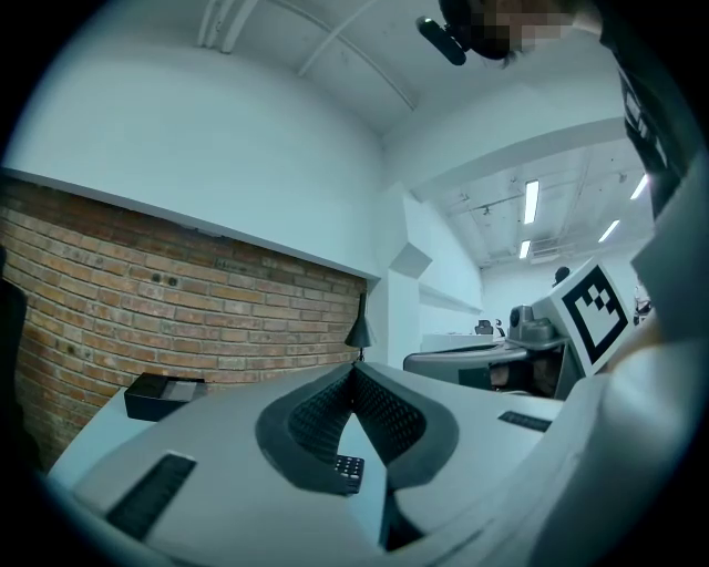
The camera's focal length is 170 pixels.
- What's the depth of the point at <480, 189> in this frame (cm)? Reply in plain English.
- Along the camera's viewing axis, the point at <480, 189> is 206.2 centimeters out.
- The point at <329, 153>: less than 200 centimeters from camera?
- Yes
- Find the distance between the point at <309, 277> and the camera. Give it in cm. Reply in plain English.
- The camera is separated from the point at <309, 277> by 85.9 centimeters.
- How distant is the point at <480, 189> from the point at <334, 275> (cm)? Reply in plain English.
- The vector from the point at <334, 275> to the point at <480, 189> has a length of 274.4 centimeters.
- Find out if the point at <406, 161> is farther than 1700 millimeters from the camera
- No
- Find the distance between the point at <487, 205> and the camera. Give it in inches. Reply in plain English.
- From the lens, the point at <487, 205> is about 89.4 inches away.
